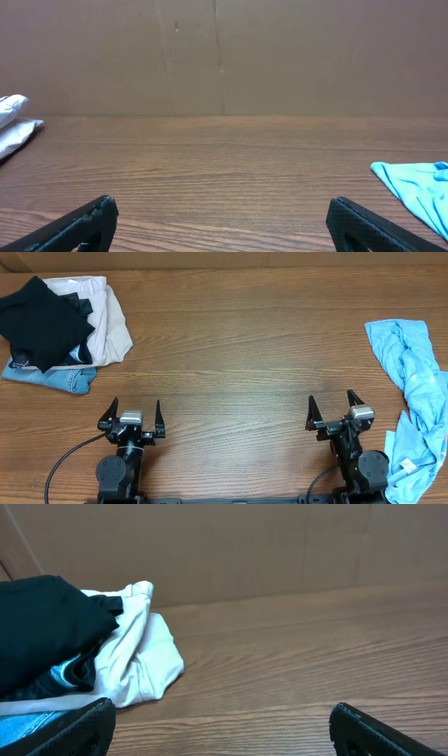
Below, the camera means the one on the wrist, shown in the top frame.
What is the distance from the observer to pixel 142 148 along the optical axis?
514 millimetres

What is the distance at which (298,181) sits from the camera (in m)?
0.375

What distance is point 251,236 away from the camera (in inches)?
11.33

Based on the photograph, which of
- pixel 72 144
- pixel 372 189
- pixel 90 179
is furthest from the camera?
pixel 72 144

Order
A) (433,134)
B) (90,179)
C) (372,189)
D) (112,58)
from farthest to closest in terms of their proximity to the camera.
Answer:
(112,58), (433,134), (90,179), (372,189)

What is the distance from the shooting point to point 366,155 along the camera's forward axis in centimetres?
42.5

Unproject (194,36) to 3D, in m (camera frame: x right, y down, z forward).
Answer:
(-0.069, -0.219, 0.562)

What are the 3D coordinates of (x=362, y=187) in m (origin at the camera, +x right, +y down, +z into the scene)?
(0.218, 0.097, 0.351)

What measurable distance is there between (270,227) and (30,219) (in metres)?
0.357

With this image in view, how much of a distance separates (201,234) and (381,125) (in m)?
0.480

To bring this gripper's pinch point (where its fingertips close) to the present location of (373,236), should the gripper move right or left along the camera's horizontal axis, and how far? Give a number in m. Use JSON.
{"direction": "right", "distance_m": 0.046}

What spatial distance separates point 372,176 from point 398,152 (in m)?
0.108

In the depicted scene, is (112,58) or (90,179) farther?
(112,58)

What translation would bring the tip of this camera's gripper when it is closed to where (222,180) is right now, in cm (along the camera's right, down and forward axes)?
(0.1, 6.1, 29.9)

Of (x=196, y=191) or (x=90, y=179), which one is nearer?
(x=196, y=191)

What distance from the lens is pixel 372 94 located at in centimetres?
55.7

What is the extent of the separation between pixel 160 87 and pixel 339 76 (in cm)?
47.1

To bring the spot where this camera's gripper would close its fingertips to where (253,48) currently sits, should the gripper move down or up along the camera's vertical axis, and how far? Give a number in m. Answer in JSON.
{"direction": "up", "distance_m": 0.221}

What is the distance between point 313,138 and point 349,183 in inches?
5.83

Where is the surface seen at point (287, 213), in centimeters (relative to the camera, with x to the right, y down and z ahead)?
(9.1, 12.4, 31.7)

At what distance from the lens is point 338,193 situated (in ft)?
1.128

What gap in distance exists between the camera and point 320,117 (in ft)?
1.916

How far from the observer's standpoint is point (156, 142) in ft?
1.750

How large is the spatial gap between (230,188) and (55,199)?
0.968 ft

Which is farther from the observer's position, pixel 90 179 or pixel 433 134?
pixel 433 134

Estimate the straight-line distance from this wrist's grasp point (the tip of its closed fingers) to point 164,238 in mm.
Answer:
242

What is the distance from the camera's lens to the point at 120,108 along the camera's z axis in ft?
2.271
